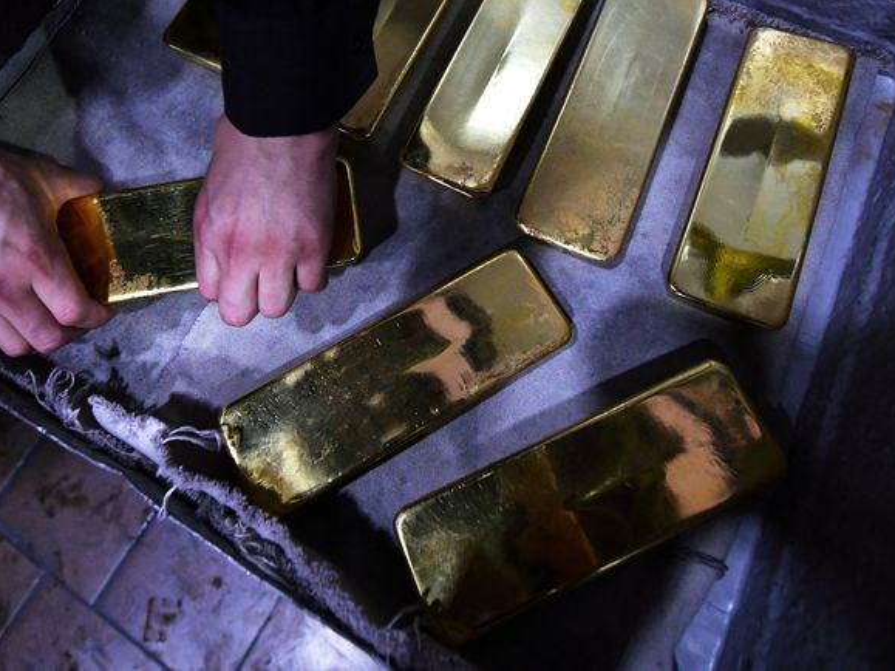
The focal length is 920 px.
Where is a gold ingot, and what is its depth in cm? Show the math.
Pixel: (585, 501)
Opposite edges: (415, 582), (755, 415)
Size in the image = √((755 - 415)² + (582 - 415)²) = 379 px
Actual size ≈ 23.5 cm
Depth = focal length · actual size / size in the image = 920 · 23.5 / 379 = 57.0 cm
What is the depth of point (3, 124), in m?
0.675
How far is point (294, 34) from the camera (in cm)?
46.4
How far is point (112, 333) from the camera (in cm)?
63.7
